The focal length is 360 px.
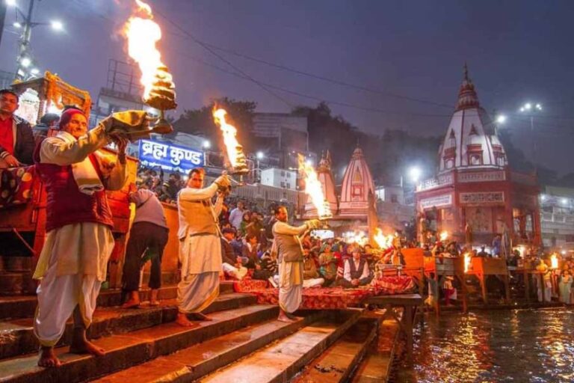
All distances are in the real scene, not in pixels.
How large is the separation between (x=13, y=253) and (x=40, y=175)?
2627mm

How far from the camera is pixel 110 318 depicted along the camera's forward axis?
3.77m

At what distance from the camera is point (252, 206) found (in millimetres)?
28250

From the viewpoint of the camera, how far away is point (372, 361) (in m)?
6.61

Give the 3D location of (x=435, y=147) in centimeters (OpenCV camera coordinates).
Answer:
(2420, -713, 5897)

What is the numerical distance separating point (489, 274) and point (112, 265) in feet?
56.7

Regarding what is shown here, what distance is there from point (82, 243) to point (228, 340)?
8.35ft

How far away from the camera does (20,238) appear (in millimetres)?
4258

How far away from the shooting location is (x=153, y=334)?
13.1 feet

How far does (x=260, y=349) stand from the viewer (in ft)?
16.5

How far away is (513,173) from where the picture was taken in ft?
95.2

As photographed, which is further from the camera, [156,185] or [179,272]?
[156,185]

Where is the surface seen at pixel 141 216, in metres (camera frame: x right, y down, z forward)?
(-2.06, 0.36, 5.13)

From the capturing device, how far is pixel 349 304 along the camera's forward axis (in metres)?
7.46

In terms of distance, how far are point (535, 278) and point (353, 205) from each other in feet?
41.6

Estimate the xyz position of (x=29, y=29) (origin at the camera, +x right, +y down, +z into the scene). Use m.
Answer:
(-18.65, -11.72, 26.19)

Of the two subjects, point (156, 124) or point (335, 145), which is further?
point (335, 145)

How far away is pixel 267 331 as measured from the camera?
5543 millimetres

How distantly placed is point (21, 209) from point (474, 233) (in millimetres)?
30598

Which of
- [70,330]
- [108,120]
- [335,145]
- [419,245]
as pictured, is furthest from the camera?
[335,145]

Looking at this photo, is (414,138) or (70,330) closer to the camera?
(70,330)

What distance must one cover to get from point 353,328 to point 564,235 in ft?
139

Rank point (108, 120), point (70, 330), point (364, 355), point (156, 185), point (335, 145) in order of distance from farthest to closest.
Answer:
point (335, 145) > point (156, 185) > point (364, 355) > point (70, 330) > point (108, 120)
